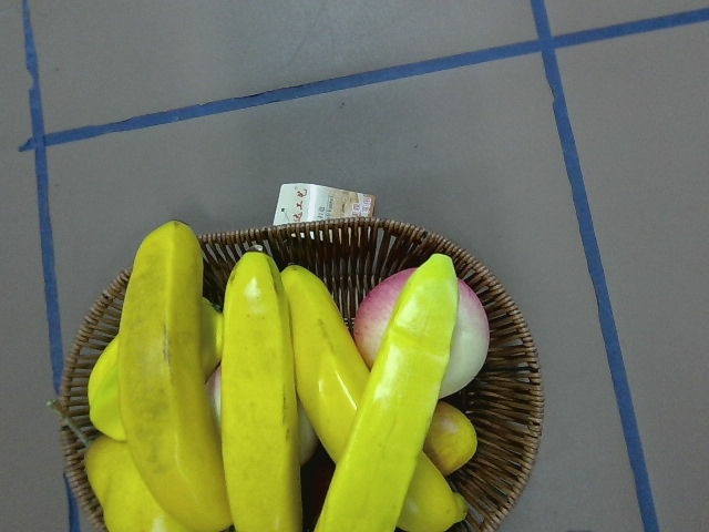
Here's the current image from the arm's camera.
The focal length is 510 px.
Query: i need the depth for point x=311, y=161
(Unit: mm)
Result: 388mm
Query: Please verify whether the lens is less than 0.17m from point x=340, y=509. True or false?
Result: false
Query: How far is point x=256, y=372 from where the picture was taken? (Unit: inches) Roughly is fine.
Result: 11in
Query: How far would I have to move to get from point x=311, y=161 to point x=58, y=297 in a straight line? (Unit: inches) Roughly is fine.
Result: 9in
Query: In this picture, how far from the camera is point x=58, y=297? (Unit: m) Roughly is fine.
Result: 0.39m
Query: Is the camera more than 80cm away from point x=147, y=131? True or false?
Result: false
